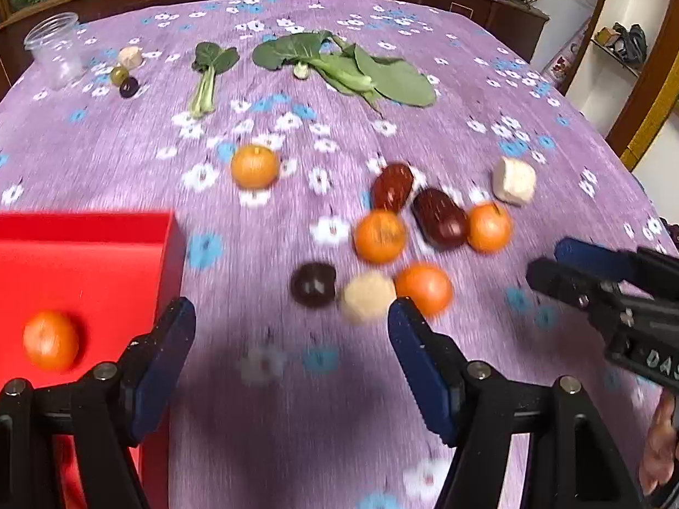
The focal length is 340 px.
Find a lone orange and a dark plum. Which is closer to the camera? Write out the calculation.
Lone orange: at (254, 167), depth ≈ 22.5 cm
Dark plum: at (312, 285), depth ≈ 17.7 cm
Compare the depths: 17.7 < 22.5
Closer to the camera: dark plum
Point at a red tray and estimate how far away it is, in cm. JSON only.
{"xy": [58, 228], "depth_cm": 18.7}
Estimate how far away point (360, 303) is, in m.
0.173
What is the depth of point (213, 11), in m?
0.478
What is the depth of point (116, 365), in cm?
7.3
